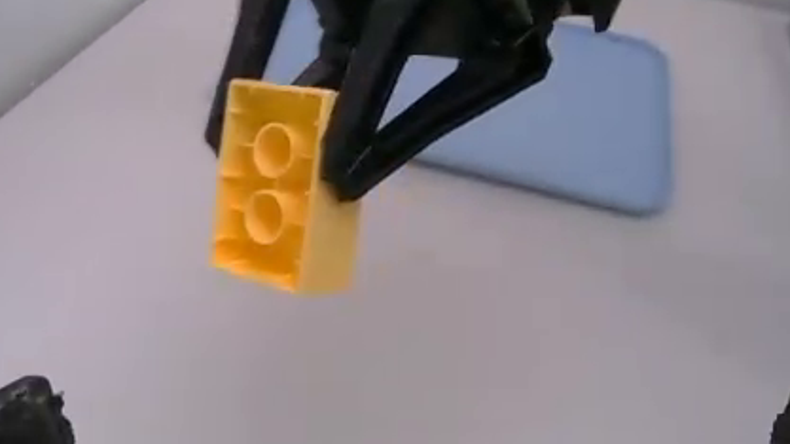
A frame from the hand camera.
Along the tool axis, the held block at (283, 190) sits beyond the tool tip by 8.4 centimeters.
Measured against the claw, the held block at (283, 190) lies left.
